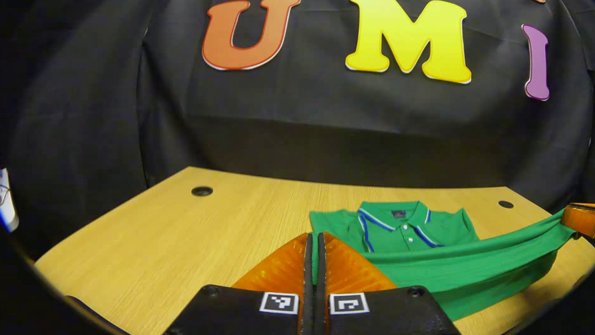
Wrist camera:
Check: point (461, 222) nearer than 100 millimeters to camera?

Nope

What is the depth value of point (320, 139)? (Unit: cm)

46.1 centimeters

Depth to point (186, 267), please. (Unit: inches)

8.8 inches

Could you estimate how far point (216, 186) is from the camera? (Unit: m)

0.491 meters

